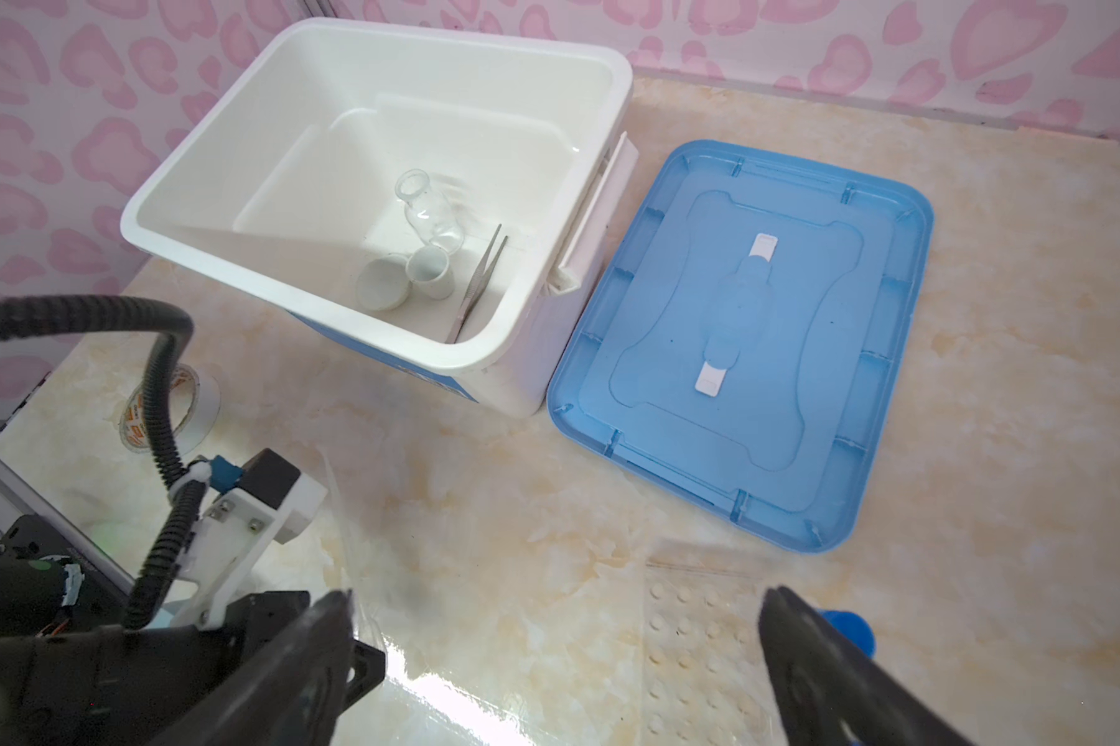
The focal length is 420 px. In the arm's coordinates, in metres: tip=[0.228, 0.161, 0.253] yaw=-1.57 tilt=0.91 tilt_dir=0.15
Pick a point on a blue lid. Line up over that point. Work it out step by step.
Blue lid: at (736, 324)
Spot straight below the gripper: (610, 588)
Offset right in the picture ≈ 0.123 m
Offset up in the picture ≈ 0.197 m
Picture right, in the arm's axes = (cos(yaw), sin(yaw)) = (cos(-1.57), sin(-1.57)) = (0.001, -1.000)
Picture up, in the arm's axes = (-sin(yaw), cos(yaw)) = (1.000, 0.001)
Move = offset right * picture right + offset up * picture up = 0.123 * (0.001, -1.000) + 0.197 * (1.000, 0.001) = (0.197, -0.123) m
Goal = tip + move = (0.228, 0.161) + (0.197, -0.123) = (0.425, 0.038) m
Length of the move = sqrt(0.197^2 + (-0.123)^2) = 0.232 m
Lined up already (within 0.02 m)? 0.232 >= 0.02, so no
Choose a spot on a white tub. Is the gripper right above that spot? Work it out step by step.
White tub: at (154, 225)
Spot straight below the gripper: (610, 588)
Offset right in the picture ≈ -0.316 m
Offset up in the picture ≈ 0.232 m
Picture right, in the arm's axes = (cos(yaw), sin(yaw)) = (cos(-1.57), sin(-1.57)) = (0.001, -1.000)
Picture up, in the arm's axes = (-sin(yaw), cos(yaw)) = (1.000, 0.001)
Move = offset right * picture right + offset up * picture up = -0.316 * (0.001, -1.000) + 0.232 * (1.000, 0.001) = (0.232, 0.316) m
Goal = tip + move = (0.228, 0.161) + (0.232, 0.316) = (0.460, 0.477) m
Length of the move = sqrt(0.232^2 + 0.316^2) = 0.392 m
Lined up (within 0.02 m)? 0.392 >= 0.02, so no
